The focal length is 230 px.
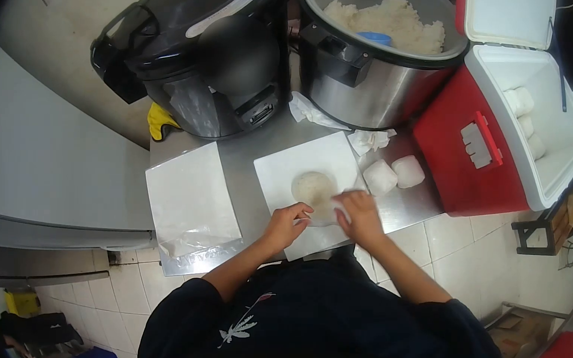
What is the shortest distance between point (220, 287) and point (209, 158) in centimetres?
36.7

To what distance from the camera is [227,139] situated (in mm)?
617

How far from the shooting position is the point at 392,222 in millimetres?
551

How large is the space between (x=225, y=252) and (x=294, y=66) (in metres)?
0.580

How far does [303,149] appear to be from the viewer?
23.83 inches

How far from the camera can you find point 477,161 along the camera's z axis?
12.78 inches

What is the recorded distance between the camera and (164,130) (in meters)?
0.632

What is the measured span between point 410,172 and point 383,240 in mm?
234

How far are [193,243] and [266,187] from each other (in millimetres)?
251

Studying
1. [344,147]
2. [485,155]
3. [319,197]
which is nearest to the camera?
[485,155]

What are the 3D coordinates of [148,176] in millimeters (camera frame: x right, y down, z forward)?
(-419, -5, 610)

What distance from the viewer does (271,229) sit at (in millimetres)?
431

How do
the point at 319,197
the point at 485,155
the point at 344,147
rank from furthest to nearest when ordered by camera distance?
1. the point at 344,147
2. the point at 319,197
3. the point at 485,155

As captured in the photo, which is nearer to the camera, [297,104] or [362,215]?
[362,215]

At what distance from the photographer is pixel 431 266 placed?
3.962 ft

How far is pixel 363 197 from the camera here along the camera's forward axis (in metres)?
0.413

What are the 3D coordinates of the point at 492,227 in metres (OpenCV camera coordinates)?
(1.522, 0.378, 1.185)

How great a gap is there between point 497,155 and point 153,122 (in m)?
0.854

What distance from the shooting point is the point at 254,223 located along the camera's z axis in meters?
0.569

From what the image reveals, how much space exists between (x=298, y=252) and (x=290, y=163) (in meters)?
0.225

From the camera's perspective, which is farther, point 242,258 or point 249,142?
point 249,142

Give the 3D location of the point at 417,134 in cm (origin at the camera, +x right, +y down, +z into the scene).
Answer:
(35.6, -12.3, 55.2)
